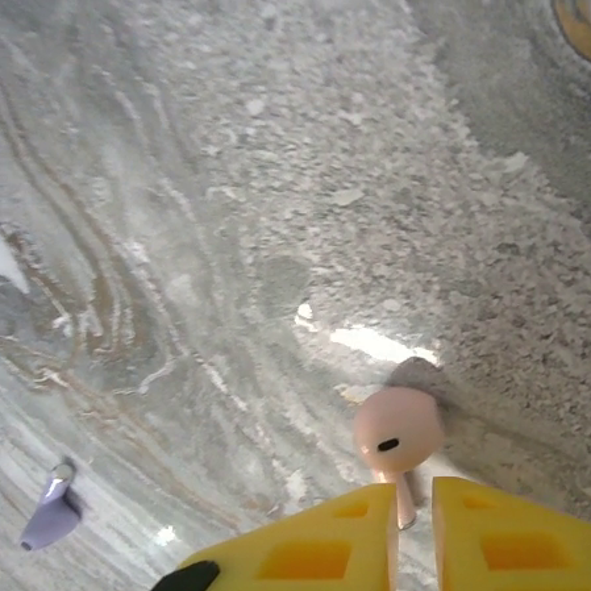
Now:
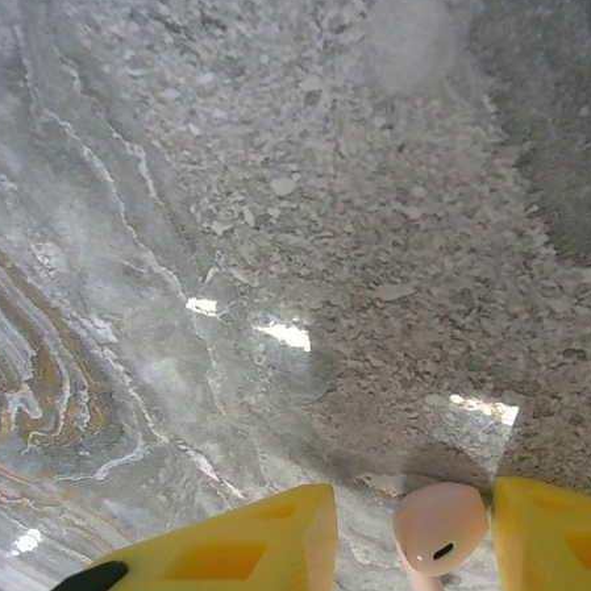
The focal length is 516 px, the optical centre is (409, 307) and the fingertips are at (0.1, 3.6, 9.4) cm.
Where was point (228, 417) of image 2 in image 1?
[230, 330]
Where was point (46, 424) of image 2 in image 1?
[105, 341]
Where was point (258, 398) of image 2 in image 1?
[251, 309]
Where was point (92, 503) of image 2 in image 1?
[139, 416]
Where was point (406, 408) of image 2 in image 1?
[367, 315]
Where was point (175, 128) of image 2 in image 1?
[177, 66]
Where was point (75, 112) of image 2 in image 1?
[111, 63]
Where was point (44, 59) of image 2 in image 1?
[89, 22]
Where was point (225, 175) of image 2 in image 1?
[214, 102]
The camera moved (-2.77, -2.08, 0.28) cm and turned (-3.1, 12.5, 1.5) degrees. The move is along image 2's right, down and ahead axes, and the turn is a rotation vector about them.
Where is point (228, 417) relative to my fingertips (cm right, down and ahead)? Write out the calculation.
Same point in image 1: (230, 330)
Lens distortion: small
With the camera's turn undone = (230, 330) rotated by (3.1, -12.5, -1.5) degrees = (92, 310)
Shift in x = 92 - 228 = -136 px
Pixels from centre = 92 - 409 = -317 px
Depth = (focal length * move right - pixels from centre * move ahead) / shift = (516 * (-2.77) - (-317) * 0.28) / (-136) = (-1429.32 - (-88.76)) / (-136) = -1340.56 / (-136) = 9.9 cm
Right of the camera = (x - centre x) * depth / focal length = (228 - 409) * 9.9 / 516 = -3.5 cm
Down from the camera = (y - centre y) * depth / focal length = (417 - 307) * 9.9 / 516 = 2.1 cm
Offset = (right, down, depth) - fingertips = (-3.5, 2.1, 9.9) - (0.1, 3.6, 9.4) = (-3.6, -1.5, 0.5) cm
Between the fingers? maybe
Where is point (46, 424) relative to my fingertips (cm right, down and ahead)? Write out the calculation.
Same point in image 1: (105, 341)
Lens distortion: small
With the camera's turn undone = (105, 341) rotated by (3.1, -12.5, -1.5) degrees = (-70, 327)
Shift in x = -70 - 46 = -116 px
Pixels from centre = -70 - 409 = -479 px
Depth = (focal length * move right - pixels from centre * move ahead) / shift = (516 * (-2.77) - (-479) * 0.28) / (-116) = (-1429.32 - (-134.12)) / (-116) = -1295.2 / (-116) = 11.2 cm
Right of the camera = (x - centre x) * depth / focal length = (46 - 409) * 11.2 / 516 = -7.9 cm
Down from the camera = (y - centre y) * depth / focal length = (424 - 307) * 11.2 / 516 = 2.5 cm
Offset = (right, down, depth) - fingertips = (-7.9, 2.5, 11.2) - (0.1, 3.6, 9.4) = (-8.0, -1.1, 1.8) cm
Between the fingers? no
